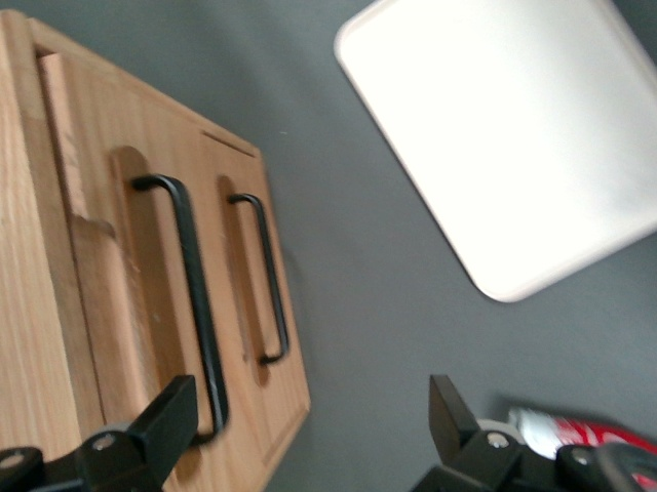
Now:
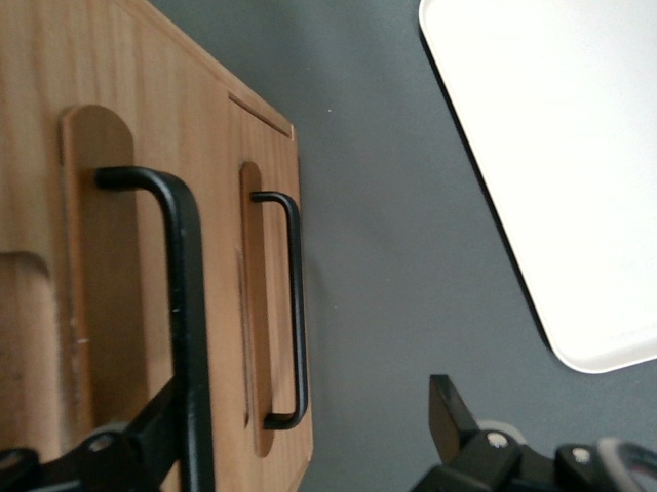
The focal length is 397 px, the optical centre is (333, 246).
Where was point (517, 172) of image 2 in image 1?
[430, 158]
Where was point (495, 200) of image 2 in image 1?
[417, 182]
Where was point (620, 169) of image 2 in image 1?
[505, 144]
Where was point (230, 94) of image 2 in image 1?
[203, 131]
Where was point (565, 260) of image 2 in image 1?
[477, 219]
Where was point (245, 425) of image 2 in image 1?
[245, 360]
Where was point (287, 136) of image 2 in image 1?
[253, 157]
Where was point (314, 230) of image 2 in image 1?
[284, 227]
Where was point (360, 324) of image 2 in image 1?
[331, 296]
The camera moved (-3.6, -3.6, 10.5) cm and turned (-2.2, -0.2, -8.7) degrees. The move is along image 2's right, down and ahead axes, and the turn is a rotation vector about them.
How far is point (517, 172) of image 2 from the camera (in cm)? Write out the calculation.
In image 1: (430, 158)
Lens distortion: small
Corrected for the turn = (430, 158) rotated by (2.2, 0.2, 8.7) degrees = (446, 158)
Shift in x = 446 - 517 = -71 px
Pixels from centre = 446 - 333 = 113 px
Depth = (focal length × move right - pixels from centre × move ahead) / shift = (397 × (-3.6) - 113 × 10.5) / (-71) = (-1429.2 - 1186.5) / (-71) = -2615.7 / (-71) = 36.8 cm
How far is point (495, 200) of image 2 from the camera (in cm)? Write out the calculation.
In image 1: (417, 182)
Lens distortion: small
Corrected for the turn = (417, 182) rotated by (2.2, 0.2, 8.7) degrees = (429, 180)
Shift in x = 429 - 495 = -66 px
Pixels from centre = 429 - 333 = 96 px
Depth = (focal length × move right - pixels from centre × move ahead) / shift = (397 × (-3.6) - 96 × 10.5) / (-66) = (-1429.2 - 1008) / (-66) = -2437.2 / (-66) = 36.9 cm
